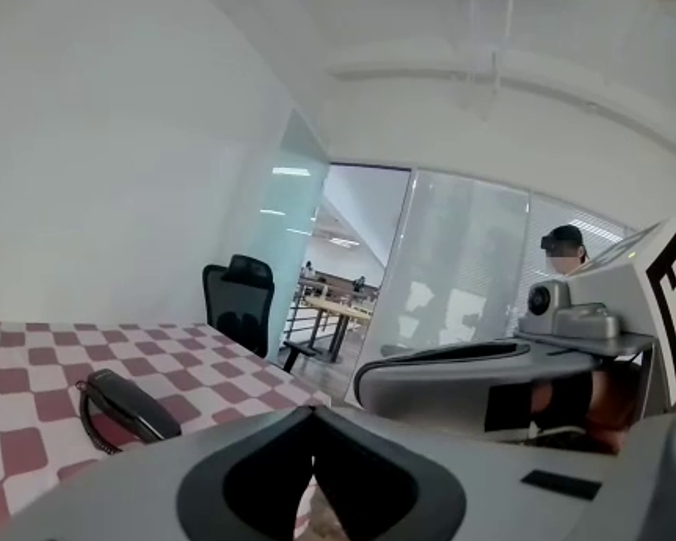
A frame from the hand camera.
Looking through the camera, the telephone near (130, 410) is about 23.5 cm away.
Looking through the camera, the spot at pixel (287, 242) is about 217.8 cm away.
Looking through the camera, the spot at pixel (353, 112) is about 247.0 cm away.
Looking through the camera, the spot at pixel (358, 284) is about 292.6 cm away.
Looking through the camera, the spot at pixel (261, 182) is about 170.8 cm away.
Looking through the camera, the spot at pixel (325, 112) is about 258.0 cm away.
